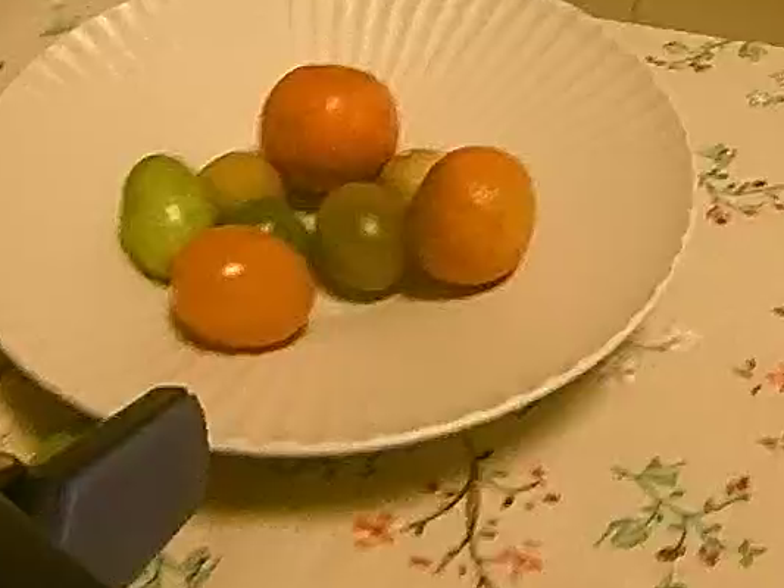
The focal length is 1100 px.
If the orange at <471, 212> started tipping sideways toward the green fruit at <168, 205>, which side of the orange at <471, 212>, right or left as the camera sees it, would need a brace? left
If image x increased to the left instead, would the x of the orange at <471, 212> minus the x of the green fruit at <168, 205> be positive or negative? negative
